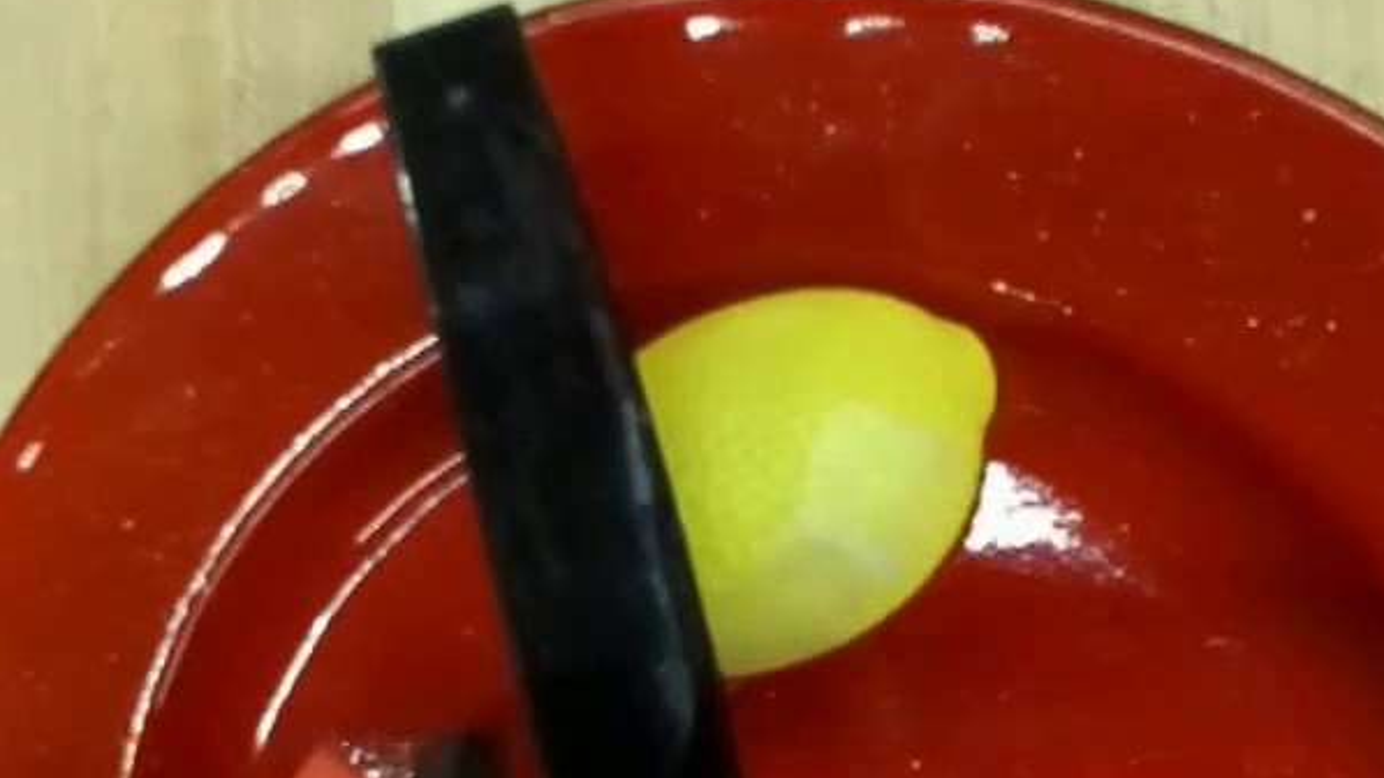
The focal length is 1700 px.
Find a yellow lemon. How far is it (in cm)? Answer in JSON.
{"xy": [838, 480], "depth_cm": 20.3}
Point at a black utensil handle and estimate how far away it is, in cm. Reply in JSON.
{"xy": [595, 573], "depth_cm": 16.5}
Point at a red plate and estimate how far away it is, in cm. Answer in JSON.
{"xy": [1267, 177], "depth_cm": 20.6}
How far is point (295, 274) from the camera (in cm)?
22.8
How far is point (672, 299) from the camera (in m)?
0.231
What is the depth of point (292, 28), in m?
0.253
